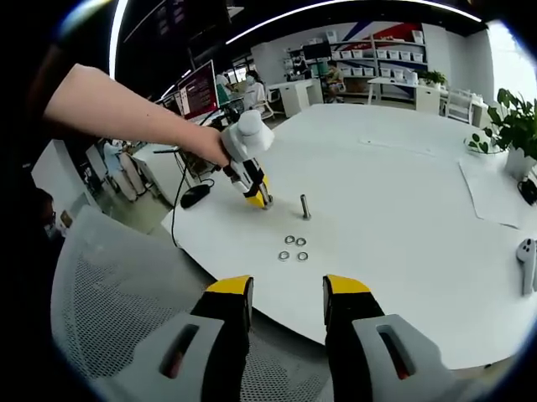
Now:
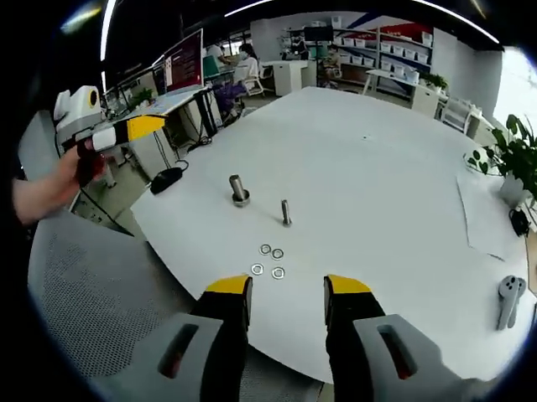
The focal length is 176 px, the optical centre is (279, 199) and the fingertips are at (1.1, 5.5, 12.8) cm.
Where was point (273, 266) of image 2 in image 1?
[298, 252]
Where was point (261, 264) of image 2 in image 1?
[286, 251]
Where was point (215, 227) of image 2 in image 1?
[244, 227]
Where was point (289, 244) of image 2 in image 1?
[310, 233]
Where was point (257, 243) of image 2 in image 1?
[281, 235]
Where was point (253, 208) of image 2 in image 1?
[276, 208]
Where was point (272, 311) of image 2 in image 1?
[298, 290]
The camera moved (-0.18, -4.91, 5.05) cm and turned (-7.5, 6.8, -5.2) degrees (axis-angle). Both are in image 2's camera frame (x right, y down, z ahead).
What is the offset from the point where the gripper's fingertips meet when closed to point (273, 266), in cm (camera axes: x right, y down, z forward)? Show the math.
Same point in image 1: (298, 252)
Lens distortion: small
With the camera's turn undone = (298, 252) rotated by (7.5, -6.8, 5.2) degrees = (273, 228)
Disparity in y = 228 - 266 = -38 px
Pixels from centre = 228 - 199 = 29 px
Depth = (focal length * move down - pixels from centre * move ahead) / disparity = (176 * (-4.91) - 29 * 5.05) / (-38) = (-864.16 - 146.45) / (-38) = -1010.61 / (-38) = 26.6 cm
Right of the camera ≈ -0.8 cm
Down from the camera ≈ 10.8 cm
Offset = (right, down, depth) - fingertips = (-0.8, 10.8, 26.6) - (1.1, 5.5, 12.8) = (-1.9, 5.3, 13.8) cm
Between the fingers? no
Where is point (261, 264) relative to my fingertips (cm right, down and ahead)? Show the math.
Same point in image 1: (286, 251)
Lens distortion: small
With the camera's turn undone = (286, 251) rotated by (7.5, -6.8, 5.2) degrees = (262, 226)
Disparity in y = 226 - 264 = -38 px
Pixels from centre = 226 - 199 = 27 px
Depth = (focal length * move down - pixels from centre * move ahead) / disparity = (176 * (-4.91) - 27 * 5.05) / (-38) = (-864.16 - 136.35) / (-38) = -1000.51 / (-38) = 26.3 cm
Right of the camera ≈ -2.9 cm
Down from the camera ≈ 10.4 cm
Offset = (right, down, depth) - fingertips = (-2.9, 10.4, 26.3) - (1.1, 5.5, 12.8) = (-4.0, 4.9, 13.5) cm
Between the fingers? no
